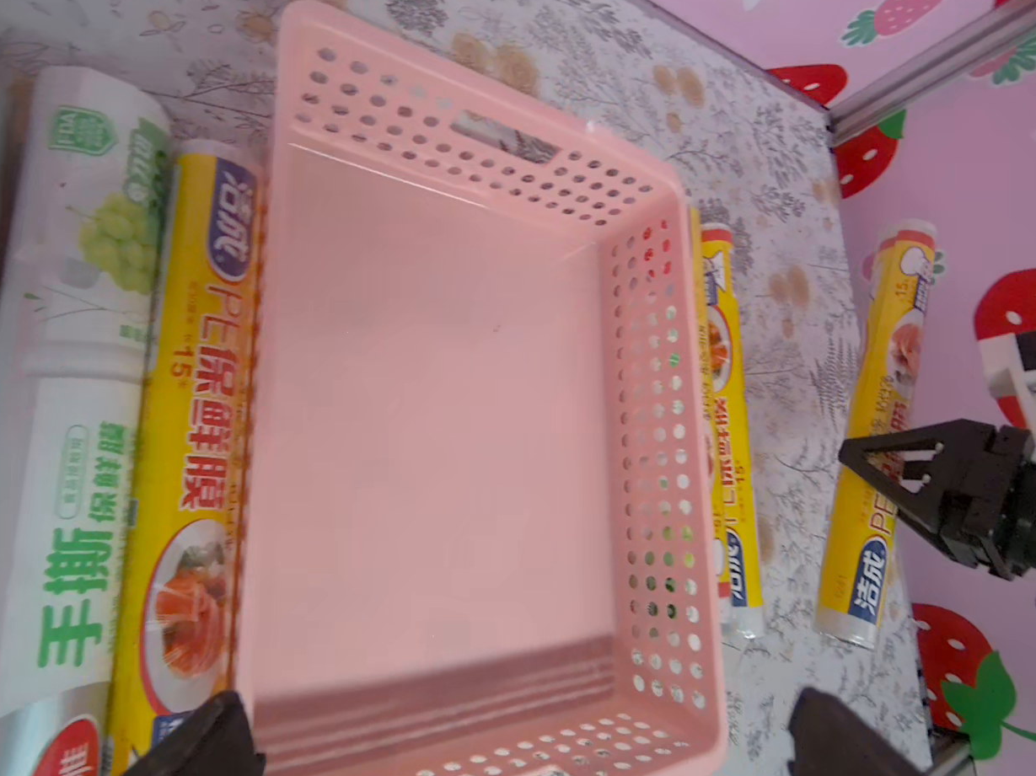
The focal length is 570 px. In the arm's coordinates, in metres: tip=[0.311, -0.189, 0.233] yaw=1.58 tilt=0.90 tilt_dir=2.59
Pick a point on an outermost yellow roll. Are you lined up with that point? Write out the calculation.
Outermost yellow roll: at (862, 514)
Where the gripper would land if lowered vertically: (278, 605)
Gap right in the picture ~ 0.356 m
Gap up in the picture ~ 0.044 m
Picture right, in the arm's axes = (cos(yaw), sin(yaw)) = (cos(1.58), sin(1.58)) = (-0.009, 1.000)
Picture up, in the arm's axes = (-sin(yaw), cos(yaw)) = (-1.000, -0.009)
Move = gap right * picture right + gap up * picture up = 0.356 * (-0.009, 1.000) + 0.044 * (-1.000, -0.009) = (-0.047, 0.356) m
Goal = tip + move = (0.311, -0.189) + (-0.047, 0.356) = (0.264, 0.167) m
Length of the move = sqrt((-0.047)**2 + 0.356**2) = 0.359 m
Lined up (within 0.02 m)? 0.359 >= 0.02, so no
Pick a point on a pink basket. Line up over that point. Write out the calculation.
Pink basket: at (480, 686)
Where the gripper would land if lowered vertically: (278, 605)
Gap right in the picture ~ 0.111 m
Gap up in the picture ~ -0.046 m
Picture right, in the arm's axes = (cos(yaw), sin(yaw)) = (cos(1.58), sin(1.58)) = (-0.009, 1.000)
Picture up, in the arm's axes = (-sin(yaw), cos(yaw)) = (-1.000, -0.009)
Move = gap right * picture right + gap up * picture up = 0.111 * (-0.009, 1.000) + (-0.046) * (-1.000, -0.009) = (0.045, 0.111) m
Goal = tip + move = (0.311, -0.189) + (0.045, 0.111) = (0.356, -0.078) m
Length of the move = sqrt(0.045**2 + 0.111**2) = 0.120 m
Lined up to begin with (within 0.02 m)? 0.120 >= 0.02, so no
